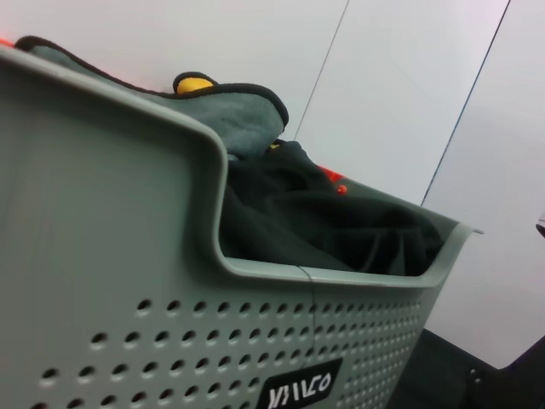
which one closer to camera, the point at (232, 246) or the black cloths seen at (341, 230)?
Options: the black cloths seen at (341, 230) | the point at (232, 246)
the point at (232, 246)
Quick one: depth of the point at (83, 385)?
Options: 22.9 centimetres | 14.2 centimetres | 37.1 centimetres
14.2 centimetres
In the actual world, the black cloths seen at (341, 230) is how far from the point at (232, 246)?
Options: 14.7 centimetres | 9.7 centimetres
14.7 centimetres
